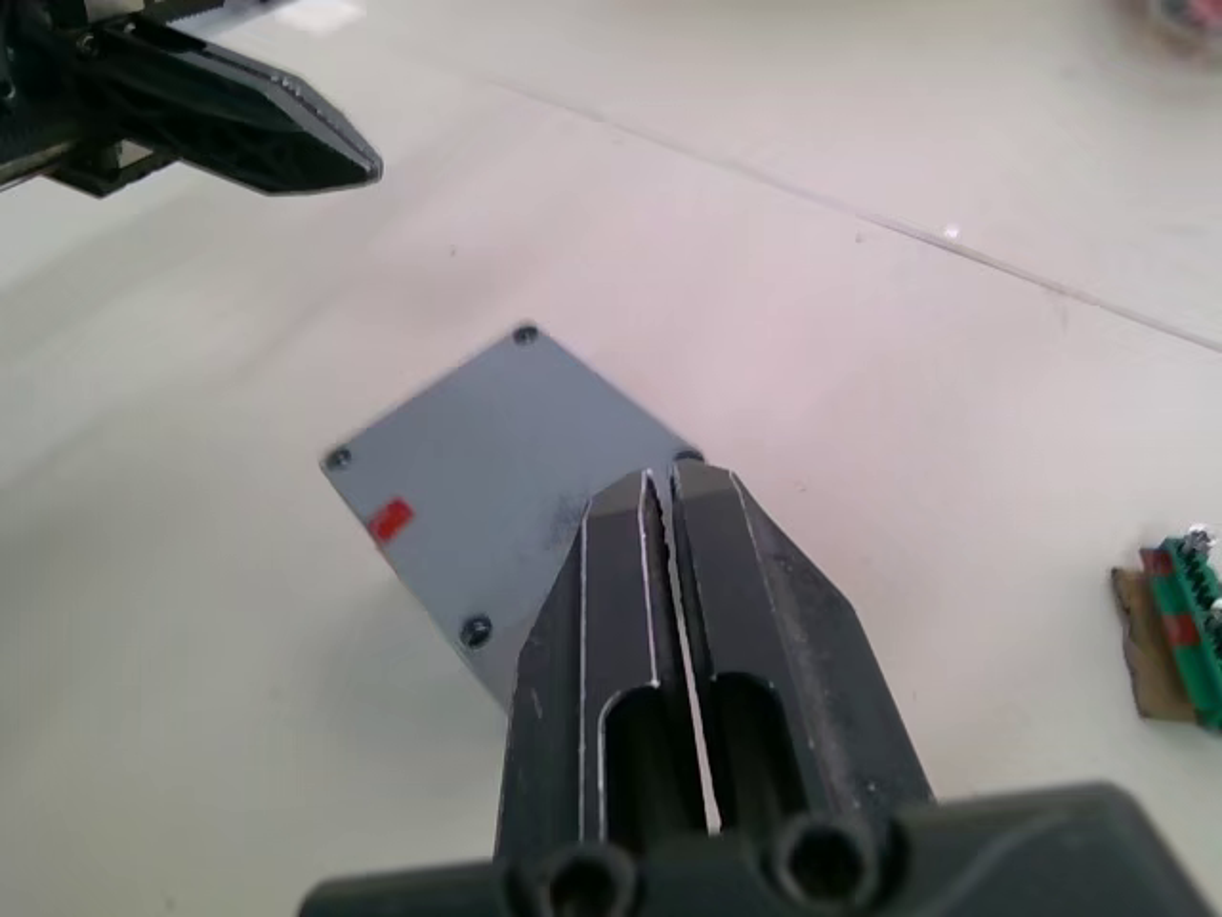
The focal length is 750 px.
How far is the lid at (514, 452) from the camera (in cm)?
17.4
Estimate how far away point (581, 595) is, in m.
0.073
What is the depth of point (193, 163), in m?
0.188
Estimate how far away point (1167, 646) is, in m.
0.183
